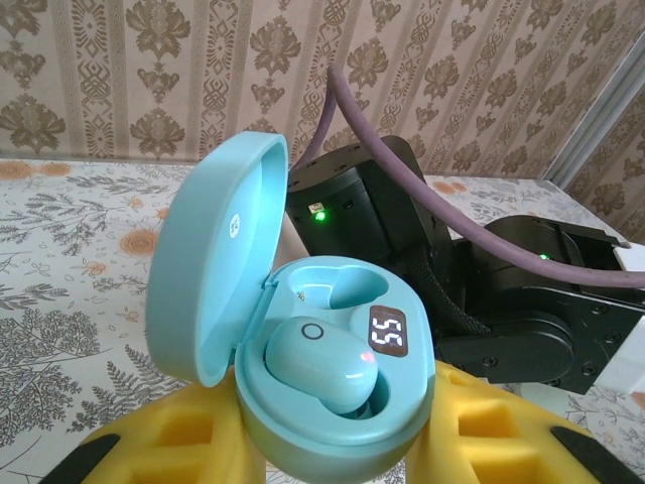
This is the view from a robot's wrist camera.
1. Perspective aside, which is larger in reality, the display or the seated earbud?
the seated earbud
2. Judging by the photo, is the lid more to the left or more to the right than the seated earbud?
left
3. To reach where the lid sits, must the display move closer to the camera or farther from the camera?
closer
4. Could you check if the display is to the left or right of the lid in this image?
right
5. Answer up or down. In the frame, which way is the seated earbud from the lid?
down
